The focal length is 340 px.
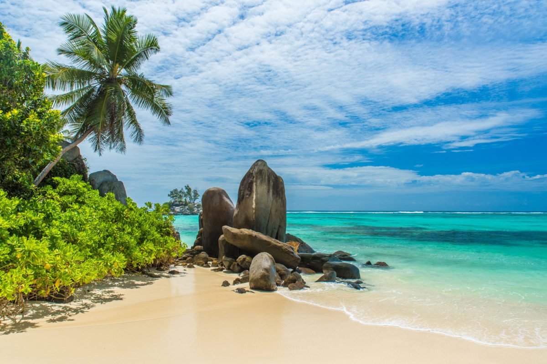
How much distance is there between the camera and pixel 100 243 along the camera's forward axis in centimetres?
743

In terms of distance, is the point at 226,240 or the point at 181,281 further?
the point at 226,240

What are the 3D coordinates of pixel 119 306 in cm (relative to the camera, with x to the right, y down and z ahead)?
(-276, 224, 610)

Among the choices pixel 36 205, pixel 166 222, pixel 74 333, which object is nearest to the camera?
pixel 74 333

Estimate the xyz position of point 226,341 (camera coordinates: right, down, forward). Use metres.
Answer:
(-0.65, 2.20, 4.69)

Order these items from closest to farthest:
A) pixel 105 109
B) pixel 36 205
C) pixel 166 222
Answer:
1. pixel 36 205
2. pixel 166 222
3. pixel 105 109

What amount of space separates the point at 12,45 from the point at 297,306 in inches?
284

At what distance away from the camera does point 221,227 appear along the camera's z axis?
13.3 m

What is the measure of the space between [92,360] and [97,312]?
77.5 inches

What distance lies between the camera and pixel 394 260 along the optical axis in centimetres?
1403

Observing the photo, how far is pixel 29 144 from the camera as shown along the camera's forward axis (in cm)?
617

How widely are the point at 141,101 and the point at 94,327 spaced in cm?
1439

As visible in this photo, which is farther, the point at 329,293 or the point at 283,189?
the point at 283,189

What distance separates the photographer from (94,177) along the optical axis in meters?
18.5

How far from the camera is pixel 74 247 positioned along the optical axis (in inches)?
230

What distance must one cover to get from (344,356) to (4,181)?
670cm

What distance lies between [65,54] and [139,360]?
55.5 feet

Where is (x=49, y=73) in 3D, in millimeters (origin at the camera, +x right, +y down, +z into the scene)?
(-9843, -4786, 14953)

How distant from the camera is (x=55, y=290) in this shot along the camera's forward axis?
18.1ft

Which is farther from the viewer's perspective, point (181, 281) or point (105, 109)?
point (105, 109)

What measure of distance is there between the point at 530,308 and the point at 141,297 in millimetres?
8083

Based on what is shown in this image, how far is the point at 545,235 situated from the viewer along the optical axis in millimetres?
28078

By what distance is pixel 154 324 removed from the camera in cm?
518
